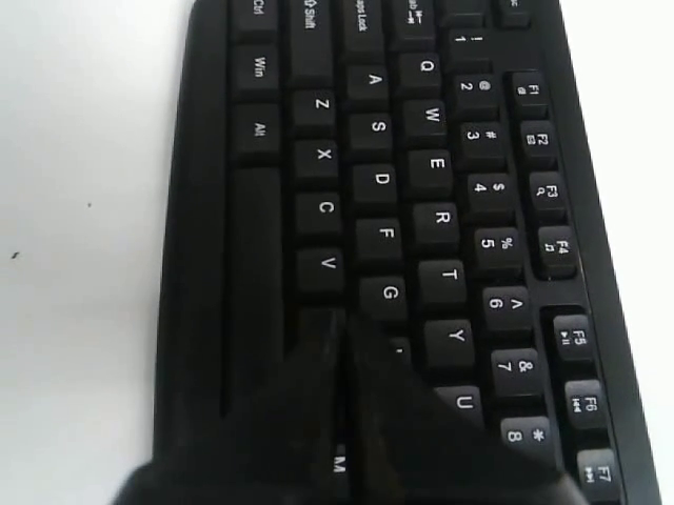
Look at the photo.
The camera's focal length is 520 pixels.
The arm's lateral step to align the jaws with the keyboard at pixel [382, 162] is 1.5 cm to the right.
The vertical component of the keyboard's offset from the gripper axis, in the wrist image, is 3.4 cm up.
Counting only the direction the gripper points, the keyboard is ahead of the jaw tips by 7.2 cm.
